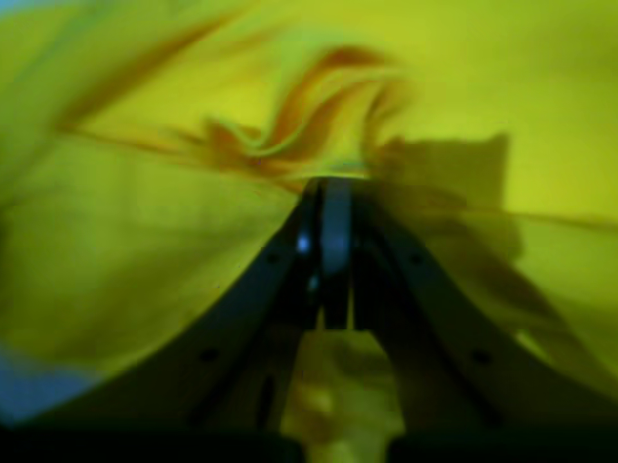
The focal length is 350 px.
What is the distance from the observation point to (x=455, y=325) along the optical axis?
2.42 inches

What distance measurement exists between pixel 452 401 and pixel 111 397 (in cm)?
5.2

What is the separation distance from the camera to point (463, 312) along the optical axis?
65 mm

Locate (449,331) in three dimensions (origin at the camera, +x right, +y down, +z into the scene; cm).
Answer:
(2.5, 1.8, 6.0)

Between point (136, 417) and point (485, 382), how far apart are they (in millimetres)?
49

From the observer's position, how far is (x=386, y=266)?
0.080m

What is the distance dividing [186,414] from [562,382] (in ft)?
0.180

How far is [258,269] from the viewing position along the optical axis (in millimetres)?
80

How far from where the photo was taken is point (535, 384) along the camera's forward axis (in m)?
0.050

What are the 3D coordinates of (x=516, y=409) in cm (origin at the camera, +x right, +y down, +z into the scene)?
(2.9, 2.5, 4.6)

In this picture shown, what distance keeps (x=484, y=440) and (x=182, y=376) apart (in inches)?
1.67

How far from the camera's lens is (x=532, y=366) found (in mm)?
53

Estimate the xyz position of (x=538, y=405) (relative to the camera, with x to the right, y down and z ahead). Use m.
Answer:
(0.032, 0.025, 0.046)

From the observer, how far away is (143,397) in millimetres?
52

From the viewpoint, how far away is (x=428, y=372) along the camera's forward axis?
2.53 inches

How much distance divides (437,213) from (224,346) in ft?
0.301

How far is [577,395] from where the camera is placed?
4.8cm
